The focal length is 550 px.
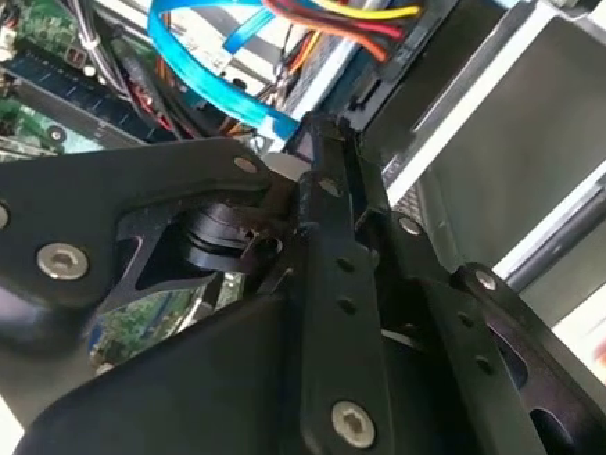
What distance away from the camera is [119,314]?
414mm

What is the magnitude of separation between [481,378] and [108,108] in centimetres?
26.8

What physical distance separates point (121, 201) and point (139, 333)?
36.1cm

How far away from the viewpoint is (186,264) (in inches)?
4.24

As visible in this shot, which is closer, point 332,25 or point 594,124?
point 332,25

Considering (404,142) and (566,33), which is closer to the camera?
(404,142)

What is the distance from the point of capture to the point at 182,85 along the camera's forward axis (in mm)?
262

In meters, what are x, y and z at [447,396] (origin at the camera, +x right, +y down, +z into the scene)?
(0.021, 0.024, 0.082)

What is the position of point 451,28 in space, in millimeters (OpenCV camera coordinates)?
(41, -55, 148)

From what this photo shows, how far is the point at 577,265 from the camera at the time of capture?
164 mm

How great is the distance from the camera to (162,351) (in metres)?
0.070

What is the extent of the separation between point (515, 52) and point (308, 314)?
0.359ft

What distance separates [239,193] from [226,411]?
0.049 meters

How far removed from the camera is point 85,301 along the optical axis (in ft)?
0.222

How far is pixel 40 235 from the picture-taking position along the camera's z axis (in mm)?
71

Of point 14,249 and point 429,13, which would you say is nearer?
point 14,249

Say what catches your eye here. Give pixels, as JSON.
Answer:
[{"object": "blue cable", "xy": [193, 74]}]

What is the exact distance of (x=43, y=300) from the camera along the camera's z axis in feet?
0.212
